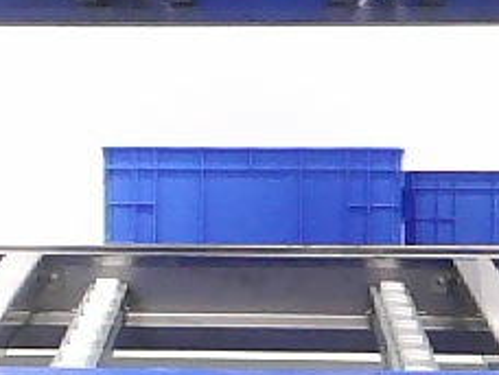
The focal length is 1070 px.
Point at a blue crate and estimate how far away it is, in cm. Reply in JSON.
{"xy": [167, 194], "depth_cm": 133.2}
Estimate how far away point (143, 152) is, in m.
1.33
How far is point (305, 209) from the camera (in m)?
1.33
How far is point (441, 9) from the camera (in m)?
1.71
